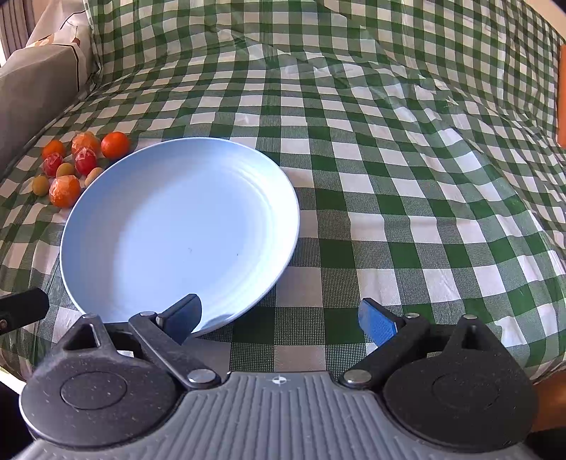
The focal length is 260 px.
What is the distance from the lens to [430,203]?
0.244m

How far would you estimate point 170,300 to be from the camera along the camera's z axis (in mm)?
171

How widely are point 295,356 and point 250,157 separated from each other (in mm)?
178

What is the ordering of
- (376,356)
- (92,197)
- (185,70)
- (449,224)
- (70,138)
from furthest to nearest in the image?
(185,70) → (70,138) → (449,224) → (92,197) → (376,356)

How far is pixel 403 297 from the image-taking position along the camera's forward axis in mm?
183

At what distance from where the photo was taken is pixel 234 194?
23.1cm

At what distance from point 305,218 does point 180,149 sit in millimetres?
144

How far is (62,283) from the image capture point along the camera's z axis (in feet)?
0.555

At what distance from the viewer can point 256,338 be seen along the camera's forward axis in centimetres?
16.3

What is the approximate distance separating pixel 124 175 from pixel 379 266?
0.243 m

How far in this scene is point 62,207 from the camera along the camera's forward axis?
0.214 m

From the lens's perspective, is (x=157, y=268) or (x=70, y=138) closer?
(x=157, y=268)

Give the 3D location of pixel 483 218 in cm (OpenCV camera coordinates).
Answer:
(22.6, -2.1, 23.0)

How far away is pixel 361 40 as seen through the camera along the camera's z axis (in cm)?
42.3

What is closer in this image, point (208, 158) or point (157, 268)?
point (157, 268)

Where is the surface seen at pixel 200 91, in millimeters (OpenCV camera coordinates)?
(-130, -238, 370)

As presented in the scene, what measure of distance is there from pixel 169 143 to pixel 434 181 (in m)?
0.296

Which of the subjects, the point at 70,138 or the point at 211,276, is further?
the point at 70,138

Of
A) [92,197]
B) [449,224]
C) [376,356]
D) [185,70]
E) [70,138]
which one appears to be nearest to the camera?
[376,356]

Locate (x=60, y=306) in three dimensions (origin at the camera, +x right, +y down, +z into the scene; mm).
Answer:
(-181, 57, 157)

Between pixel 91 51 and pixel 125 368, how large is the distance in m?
0.674

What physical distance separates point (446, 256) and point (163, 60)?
24.09 inches

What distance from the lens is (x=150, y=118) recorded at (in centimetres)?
32.5
